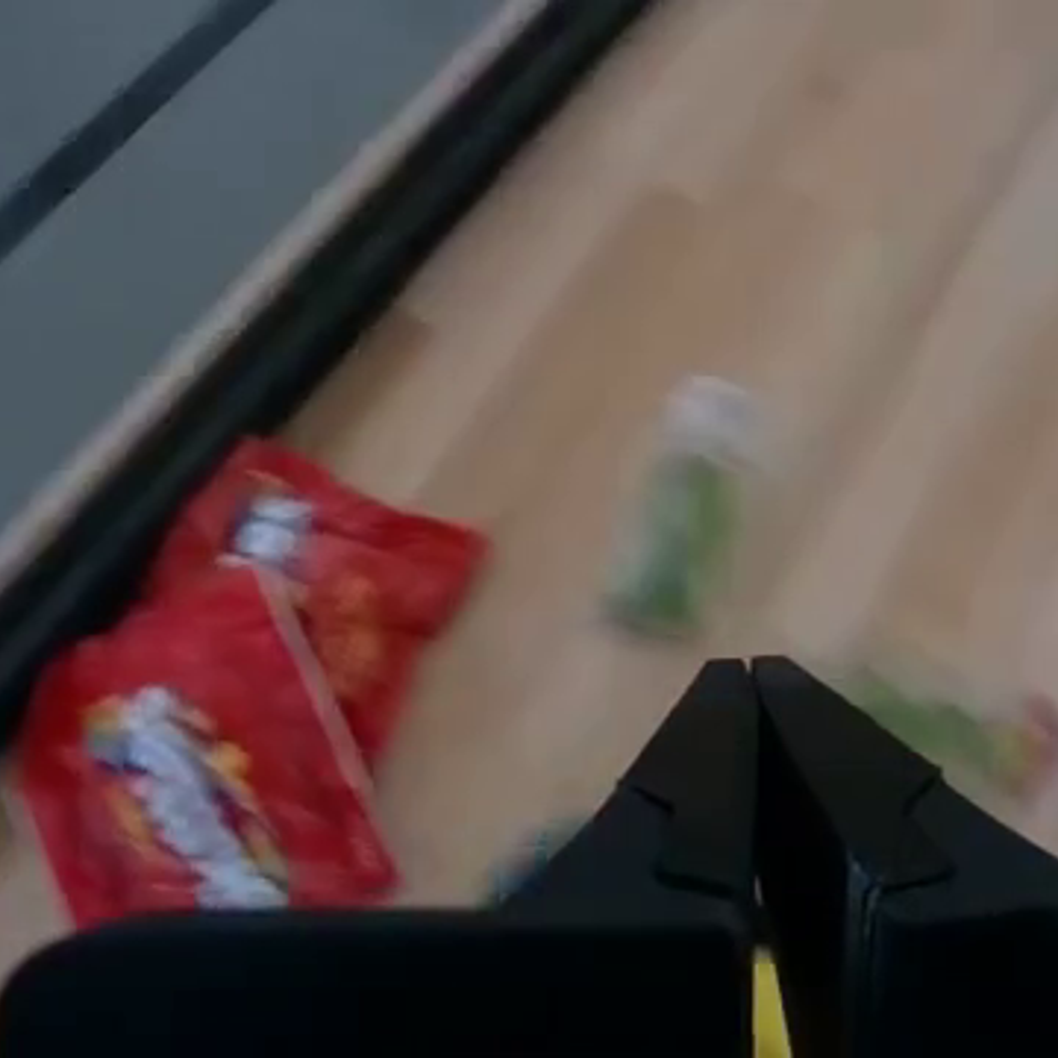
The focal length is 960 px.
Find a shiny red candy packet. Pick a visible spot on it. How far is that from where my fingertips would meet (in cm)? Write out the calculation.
Where the fingertips would meet: at (735, 704), depth ≈ 11.0 cm
Shiny red candy packet: at (192, 789), depth ≈ 20.7 cm
Forward = object depth - fingertip depth = 20.7 - 11.0 = 9.7 cm
Right of the fingertips ≈ -10.9 cm
Down from the fingertips ≈ 3.6 cm
Straight-line distance = √(forward² + right² + down²) = √(9.7² + (-10.9)² + 3.6²) = 15.0 cm
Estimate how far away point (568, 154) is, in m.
0.29
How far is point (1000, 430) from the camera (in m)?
0.26
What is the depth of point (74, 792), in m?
0.21
